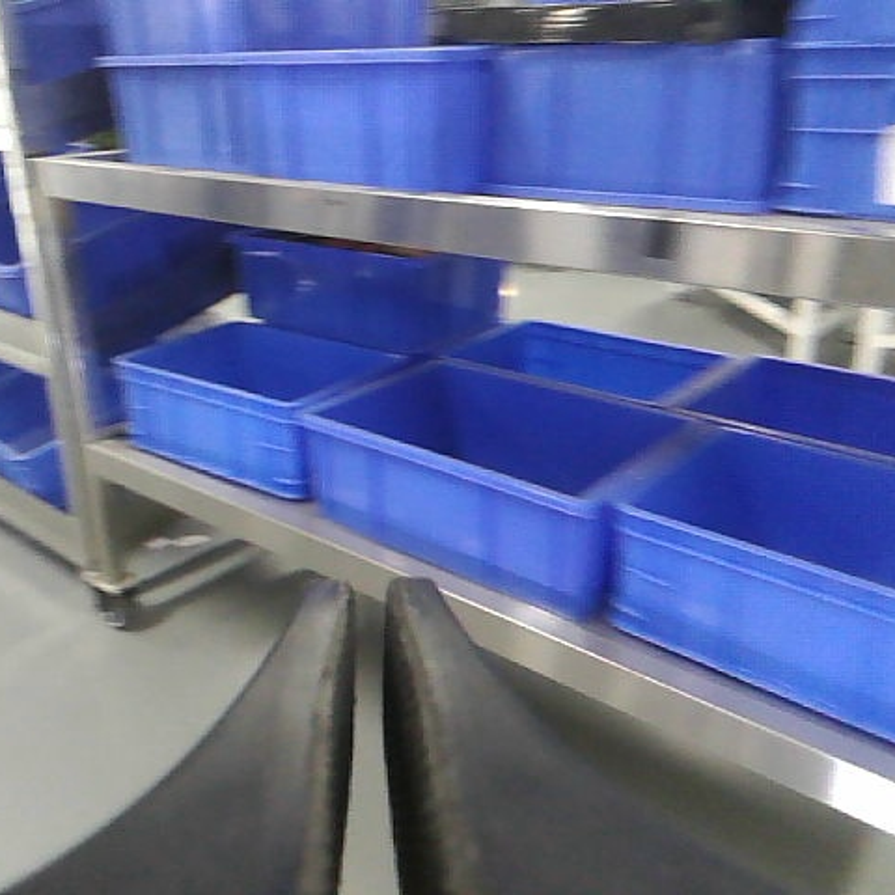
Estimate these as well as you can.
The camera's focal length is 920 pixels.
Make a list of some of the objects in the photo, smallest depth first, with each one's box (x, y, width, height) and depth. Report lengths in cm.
blue plastic bin: [489, 39, 290, 174]; 99.3 cm
blue plastic bin: [101, 47, 391, 145]; 106.6 cm
blue plastic bin: [306, 362, 378, 255]; 112.7 cm
blue plastic bin: [116, 323, 281, 177]; 146.1 cm
blue plastic bin: [233, 233, 270, 121]; 163.4 cm
blue plastic bin: [451, 323, 274, 80]; 167.0 cm

